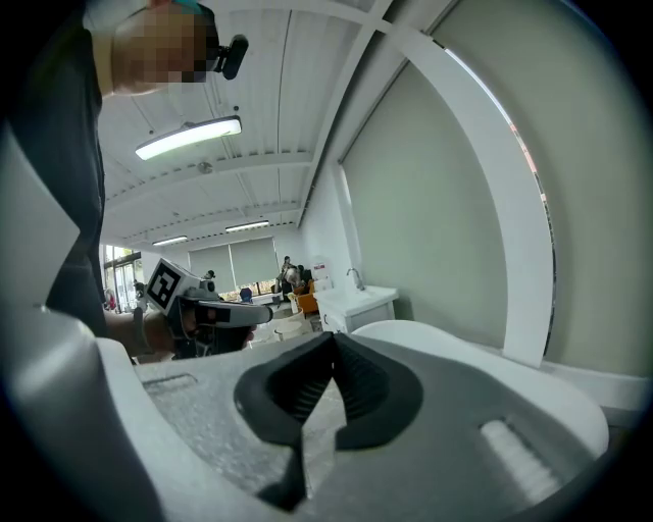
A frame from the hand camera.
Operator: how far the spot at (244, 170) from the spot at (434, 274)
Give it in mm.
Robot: Approximately 2764 mm.
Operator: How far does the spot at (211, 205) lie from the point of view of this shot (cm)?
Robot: Approximately 300.8 cm.
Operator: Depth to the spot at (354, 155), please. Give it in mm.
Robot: Approximately 1749 mm.
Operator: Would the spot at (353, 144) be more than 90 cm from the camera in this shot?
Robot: Yes.
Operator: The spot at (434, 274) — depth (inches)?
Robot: Approximately 40.5 in.
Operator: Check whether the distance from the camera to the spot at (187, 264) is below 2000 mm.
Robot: No.
